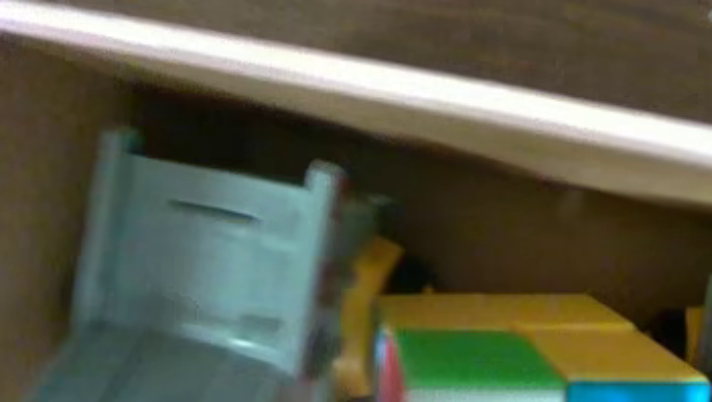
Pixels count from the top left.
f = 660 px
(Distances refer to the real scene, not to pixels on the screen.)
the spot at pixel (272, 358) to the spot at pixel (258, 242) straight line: 2 centimeters
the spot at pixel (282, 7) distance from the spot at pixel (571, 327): 13 centimeters
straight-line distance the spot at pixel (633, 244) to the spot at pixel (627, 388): 7 centimeters
